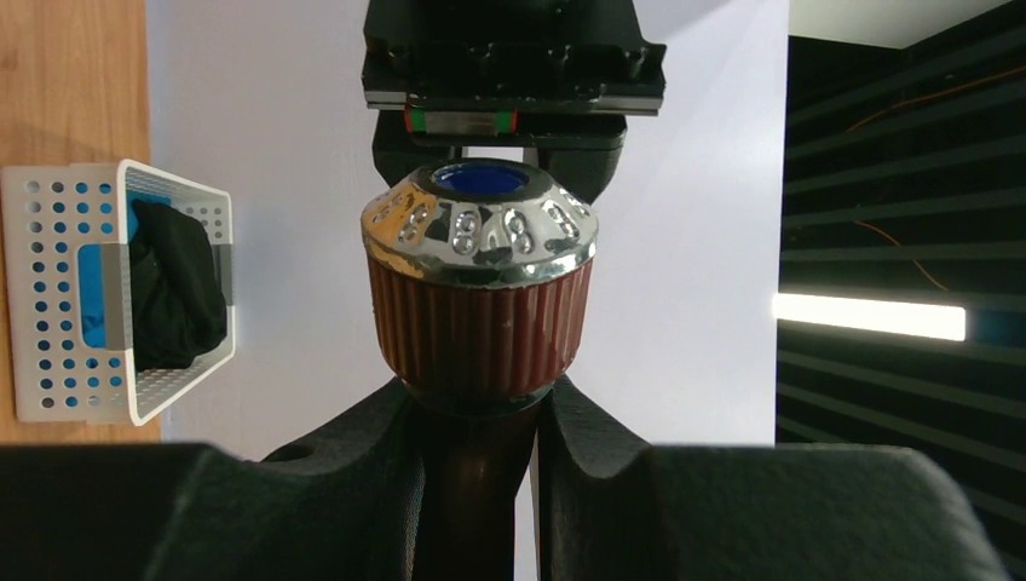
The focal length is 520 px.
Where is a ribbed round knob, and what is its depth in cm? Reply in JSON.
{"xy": [479, 235], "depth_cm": 7.4}
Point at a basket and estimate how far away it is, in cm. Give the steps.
Position in the image: (80, 384)
Endpoints: (113, 163), (129, 421)
Size in pixels = sqrt((129 - 113)^2 + (421 - 163)^2) = 258 px
Real size ≈ 19.7 cm
Depth = focal length * real size / size in pixels = 520 * 19.7 / 258 = 39.7 cm
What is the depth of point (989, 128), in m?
1.590
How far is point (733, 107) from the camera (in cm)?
82.5
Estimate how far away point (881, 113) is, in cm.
191.3
